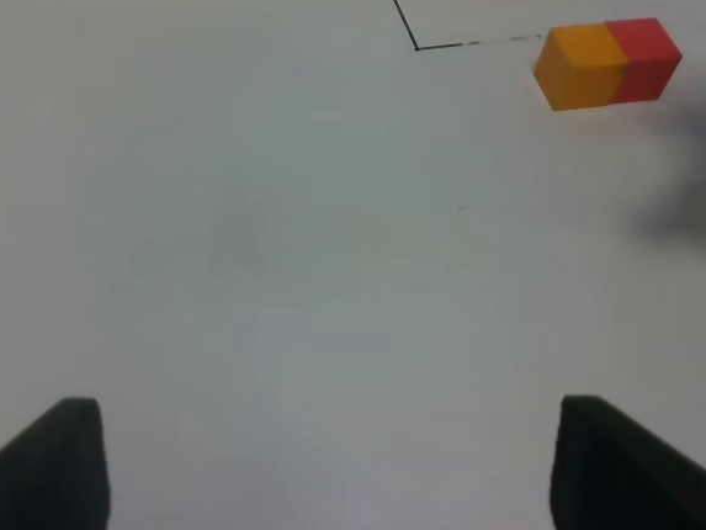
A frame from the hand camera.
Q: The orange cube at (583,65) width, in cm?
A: Approx. 6 cm.
